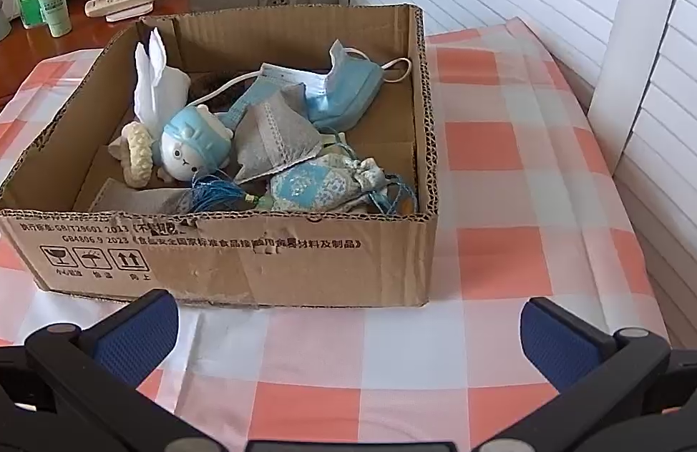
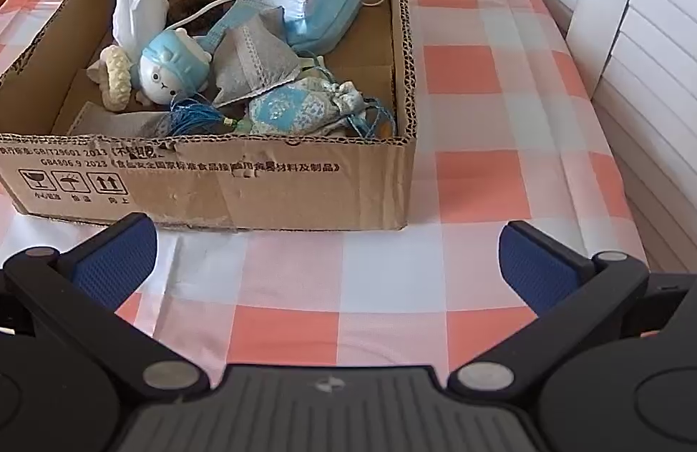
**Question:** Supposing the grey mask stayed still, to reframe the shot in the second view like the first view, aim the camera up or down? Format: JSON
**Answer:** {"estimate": "up"}

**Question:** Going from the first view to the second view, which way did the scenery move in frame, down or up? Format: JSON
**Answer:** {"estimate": "up"}

